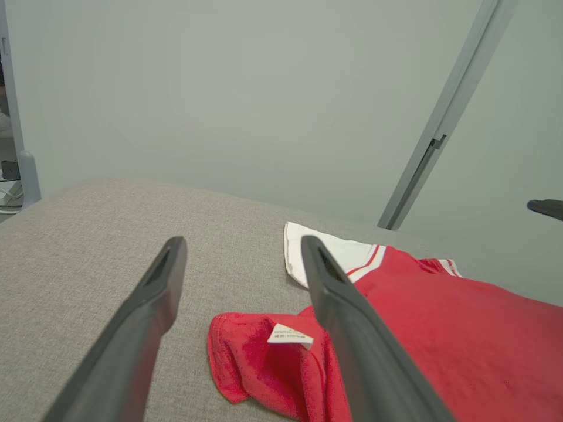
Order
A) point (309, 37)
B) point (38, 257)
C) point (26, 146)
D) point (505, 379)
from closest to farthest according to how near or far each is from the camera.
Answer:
point (505, 379)
point (38, 257)
point (309, 37)
point (26, 146)

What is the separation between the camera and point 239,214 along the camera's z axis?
402 millimetres

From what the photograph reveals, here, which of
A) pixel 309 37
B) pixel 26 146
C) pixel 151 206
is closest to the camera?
pixel 151 206

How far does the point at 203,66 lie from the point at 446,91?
0.53 metres

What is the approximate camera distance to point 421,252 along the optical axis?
0.43 m

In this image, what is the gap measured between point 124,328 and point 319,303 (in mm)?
52

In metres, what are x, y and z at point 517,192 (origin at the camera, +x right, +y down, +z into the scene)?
(0.590, -0.046, 0.768)

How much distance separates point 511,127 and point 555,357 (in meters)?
0.64

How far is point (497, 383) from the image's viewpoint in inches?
7.87

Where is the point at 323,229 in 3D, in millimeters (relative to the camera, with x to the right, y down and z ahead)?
(60, 27, 422)

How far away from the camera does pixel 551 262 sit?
85.4cm

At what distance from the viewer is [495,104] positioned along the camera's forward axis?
0.68 m

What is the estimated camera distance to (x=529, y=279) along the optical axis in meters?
0.45

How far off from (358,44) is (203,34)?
1.032 feet

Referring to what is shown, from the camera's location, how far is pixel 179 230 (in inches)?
12.78

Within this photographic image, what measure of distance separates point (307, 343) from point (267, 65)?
594 millimetres

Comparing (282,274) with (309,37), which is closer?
(282,274)

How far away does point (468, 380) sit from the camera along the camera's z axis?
0.645 ft

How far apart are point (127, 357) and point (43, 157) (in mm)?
883

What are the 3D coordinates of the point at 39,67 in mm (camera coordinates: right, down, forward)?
(-544, -328, 595)

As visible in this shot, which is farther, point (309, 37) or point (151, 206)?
point (309, 37)

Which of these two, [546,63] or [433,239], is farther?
[433,239]

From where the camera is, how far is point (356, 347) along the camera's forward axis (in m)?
0.07
